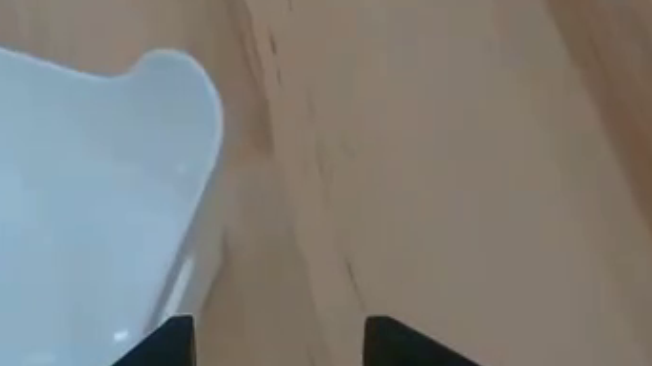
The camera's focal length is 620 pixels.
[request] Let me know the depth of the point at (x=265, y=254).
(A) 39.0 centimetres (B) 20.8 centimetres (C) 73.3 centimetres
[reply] B
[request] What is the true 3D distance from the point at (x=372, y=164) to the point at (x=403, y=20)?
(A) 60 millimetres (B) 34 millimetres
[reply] A
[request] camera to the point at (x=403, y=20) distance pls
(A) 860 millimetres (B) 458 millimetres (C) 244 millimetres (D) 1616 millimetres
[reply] C
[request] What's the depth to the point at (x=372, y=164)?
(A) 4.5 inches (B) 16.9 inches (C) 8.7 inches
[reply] C
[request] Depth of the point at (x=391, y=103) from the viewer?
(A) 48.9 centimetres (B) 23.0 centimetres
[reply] B
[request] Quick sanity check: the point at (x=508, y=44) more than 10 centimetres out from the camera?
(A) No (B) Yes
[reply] B
